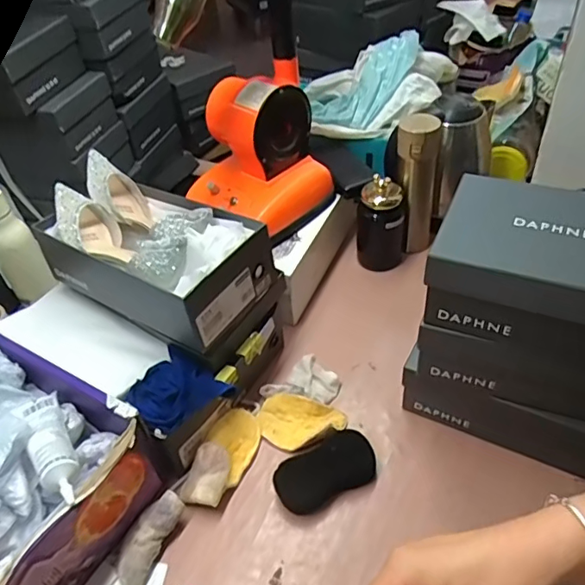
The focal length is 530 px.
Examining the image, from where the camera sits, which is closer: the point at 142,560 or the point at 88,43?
the point at 142,560

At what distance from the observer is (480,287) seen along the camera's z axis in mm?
501

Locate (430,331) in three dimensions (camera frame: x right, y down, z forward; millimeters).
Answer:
(152, 43, 580)

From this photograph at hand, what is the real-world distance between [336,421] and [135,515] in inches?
10.90

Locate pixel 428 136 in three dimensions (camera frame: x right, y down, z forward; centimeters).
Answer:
(20.5, -23.5, 79.4)

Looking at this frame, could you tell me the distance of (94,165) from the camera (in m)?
0.756

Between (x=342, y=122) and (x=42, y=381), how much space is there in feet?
2.163

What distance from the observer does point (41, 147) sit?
0.891 meters

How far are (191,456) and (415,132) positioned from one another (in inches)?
22.12

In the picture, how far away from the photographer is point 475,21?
1125 millimetres

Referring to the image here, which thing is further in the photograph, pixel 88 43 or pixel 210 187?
pixel 88 43

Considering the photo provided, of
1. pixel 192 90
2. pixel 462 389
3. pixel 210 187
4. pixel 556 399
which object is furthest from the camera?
pixel 192 90

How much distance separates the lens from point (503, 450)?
66.6cm

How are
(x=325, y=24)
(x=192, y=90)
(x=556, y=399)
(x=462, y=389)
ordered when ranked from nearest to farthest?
1. (x=556, y=399)
2. (x=462, y=389)
3. (x=325, y=24)
4. (x=192, y=90)

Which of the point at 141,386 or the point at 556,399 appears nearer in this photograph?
the point at 556,399

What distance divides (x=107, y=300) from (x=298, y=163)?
1.265 ft

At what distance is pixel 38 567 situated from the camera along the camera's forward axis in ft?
1.677

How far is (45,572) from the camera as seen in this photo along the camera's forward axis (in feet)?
1.716

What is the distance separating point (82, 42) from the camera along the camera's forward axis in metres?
0.902

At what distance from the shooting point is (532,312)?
493 millimetres

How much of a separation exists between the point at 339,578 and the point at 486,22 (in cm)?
108.2

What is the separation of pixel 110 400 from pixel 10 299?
0.418 m

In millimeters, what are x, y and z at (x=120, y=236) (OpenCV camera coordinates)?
(-239, -77, 730)
